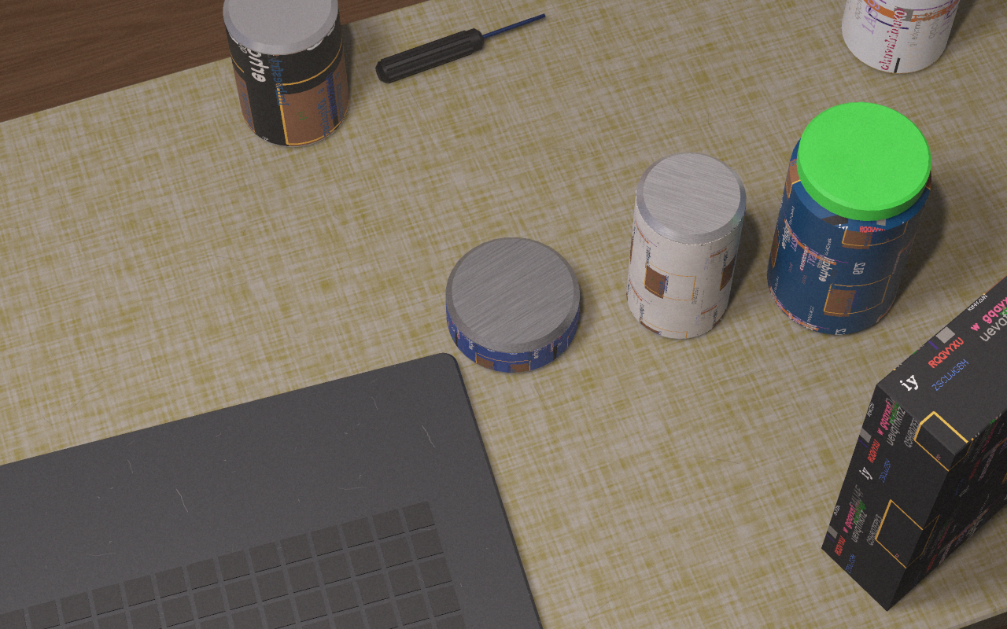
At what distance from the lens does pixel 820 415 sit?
1.25 m

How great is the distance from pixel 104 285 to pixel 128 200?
66 millimetres

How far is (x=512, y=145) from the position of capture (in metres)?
1.36

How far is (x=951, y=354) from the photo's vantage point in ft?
3.39

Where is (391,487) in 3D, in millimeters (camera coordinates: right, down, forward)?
(-68, 105, 1214)

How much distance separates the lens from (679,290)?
1223 mm

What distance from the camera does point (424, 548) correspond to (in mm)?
1193

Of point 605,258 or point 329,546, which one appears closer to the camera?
point 329,546

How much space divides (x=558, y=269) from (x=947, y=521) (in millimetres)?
297

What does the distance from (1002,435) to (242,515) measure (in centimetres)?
45.1

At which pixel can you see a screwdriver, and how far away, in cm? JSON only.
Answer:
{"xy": [437, 53], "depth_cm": 137.7}

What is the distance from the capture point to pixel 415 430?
1.23m

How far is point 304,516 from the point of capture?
47.42 inches

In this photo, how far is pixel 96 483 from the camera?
1.22 metres

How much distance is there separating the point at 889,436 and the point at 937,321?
0.844 feet

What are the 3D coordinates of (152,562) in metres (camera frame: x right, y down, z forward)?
(-0.209, 0.148, 1.189)

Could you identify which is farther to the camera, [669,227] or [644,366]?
[644,366]

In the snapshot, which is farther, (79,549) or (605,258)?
(605,258)
